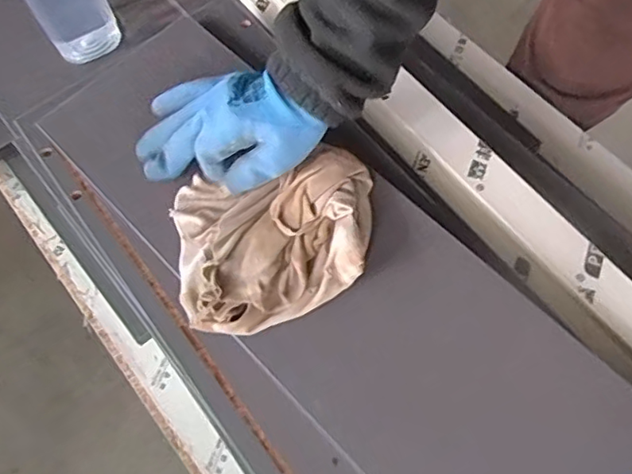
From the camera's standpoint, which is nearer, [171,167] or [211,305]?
[211,305]

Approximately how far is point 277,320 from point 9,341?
3.181ft

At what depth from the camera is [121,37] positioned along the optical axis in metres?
0.664

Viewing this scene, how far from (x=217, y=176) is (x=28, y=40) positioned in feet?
1.154

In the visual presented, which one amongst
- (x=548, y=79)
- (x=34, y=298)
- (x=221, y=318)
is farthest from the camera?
(x=34, y=298)

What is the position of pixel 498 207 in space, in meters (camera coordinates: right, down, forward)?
(0.170, -0.027, 0.526)

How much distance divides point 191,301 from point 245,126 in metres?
0.144

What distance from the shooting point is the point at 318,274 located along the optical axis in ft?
1.472

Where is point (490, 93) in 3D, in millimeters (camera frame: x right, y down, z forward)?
(227, -186, 732)

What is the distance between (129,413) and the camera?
1.118 m

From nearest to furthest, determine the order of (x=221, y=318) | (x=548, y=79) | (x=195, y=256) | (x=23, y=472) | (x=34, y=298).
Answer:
(x=221, y=318) < (x=195, y=256) < (x=548, y=79) < (x=23, y=472) < (x=34, y=298)

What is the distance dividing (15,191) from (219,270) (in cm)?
39.7

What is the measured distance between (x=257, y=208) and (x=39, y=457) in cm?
87.4

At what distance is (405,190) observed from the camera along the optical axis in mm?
524

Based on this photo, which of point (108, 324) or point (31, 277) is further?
point (31, 277)

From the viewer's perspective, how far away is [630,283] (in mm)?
496

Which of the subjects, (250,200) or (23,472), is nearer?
(250,200)

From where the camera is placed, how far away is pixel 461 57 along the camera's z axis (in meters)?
0.755

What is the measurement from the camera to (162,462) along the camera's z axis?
1.086 metres

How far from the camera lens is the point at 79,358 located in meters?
1.151

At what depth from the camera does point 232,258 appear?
0.459m

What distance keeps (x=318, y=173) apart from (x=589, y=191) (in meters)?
0.376

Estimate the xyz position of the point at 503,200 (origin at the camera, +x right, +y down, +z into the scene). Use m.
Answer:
(0.176, -0.035, 0.529)
